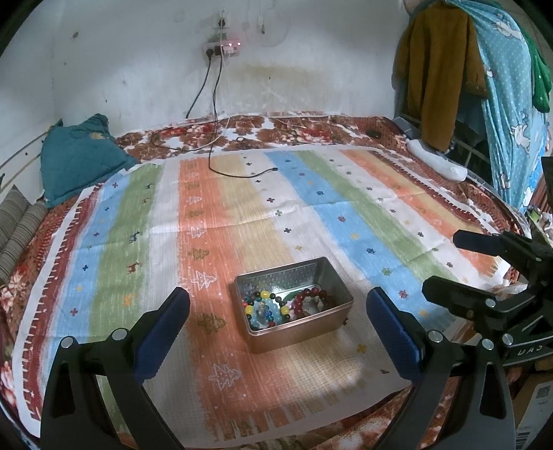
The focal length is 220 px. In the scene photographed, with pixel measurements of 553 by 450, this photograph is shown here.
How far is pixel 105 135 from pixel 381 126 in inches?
58.70

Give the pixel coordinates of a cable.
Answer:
[239, 177]

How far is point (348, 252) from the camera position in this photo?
419 mm

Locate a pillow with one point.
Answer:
(80, 158)

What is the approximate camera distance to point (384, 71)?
1033mm

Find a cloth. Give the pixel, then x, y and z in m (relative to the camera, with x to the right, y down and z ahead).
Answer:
(238, 215), at (-0.086, -0.022, 0.494)

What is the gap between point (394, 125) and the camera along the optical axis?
112.3 cm

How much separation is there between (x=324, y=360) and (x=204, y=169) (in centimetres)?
62.3

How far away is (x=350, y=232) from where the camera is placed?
0.471 metres

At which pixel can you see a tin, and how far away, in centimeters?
[293,302], 31.7 centimeters

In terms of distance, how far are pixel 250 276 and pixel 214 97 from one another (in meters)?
0.991

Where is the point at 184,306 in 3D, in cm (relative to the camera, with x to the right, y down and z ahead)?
(-4.8, 4.2, 10.2)

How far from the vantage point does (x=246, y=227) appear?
462 millimetres

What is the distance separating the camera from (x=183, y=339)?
0.822 feet

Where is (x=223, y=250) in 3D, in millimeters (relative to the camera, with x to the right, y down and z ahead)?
(-99, 48, 403)

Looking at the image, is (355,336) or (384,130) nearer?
(355,336)

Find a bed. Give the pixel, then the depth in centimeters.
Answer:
(309, 131), 100.2 centimeters

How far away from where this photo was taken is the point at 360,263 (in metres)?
0.394

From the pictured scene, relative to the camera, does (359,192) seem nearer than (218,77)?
Yes

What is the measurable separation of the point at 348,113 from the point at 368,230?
1.022m

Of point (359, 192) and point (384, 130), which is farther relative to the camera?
point (384, 130)

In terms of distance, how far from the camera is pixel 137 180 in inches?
23.57
